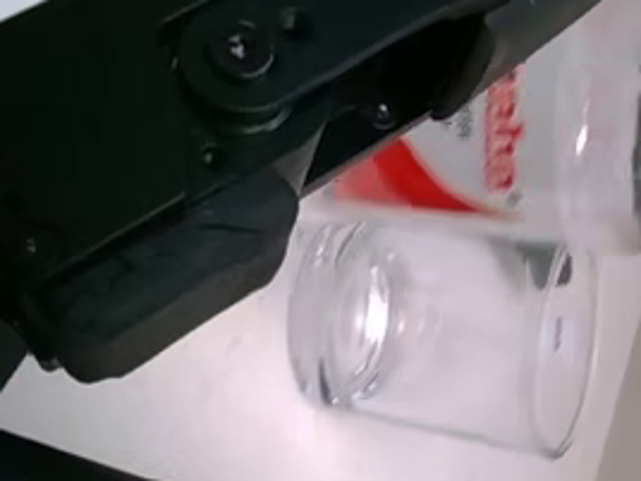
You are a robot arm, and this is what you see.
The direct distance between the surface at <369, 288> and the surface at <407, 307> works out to 1.5 cm.
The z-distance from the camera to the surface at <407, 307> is 31.7 cm.
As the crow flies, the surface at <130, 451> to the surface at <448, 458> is 23.2 cm.
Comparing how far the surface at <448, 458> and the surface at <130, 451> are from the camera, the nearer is the surface at <130, 451>.
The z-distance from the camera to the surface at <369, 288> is 32.0 cm.
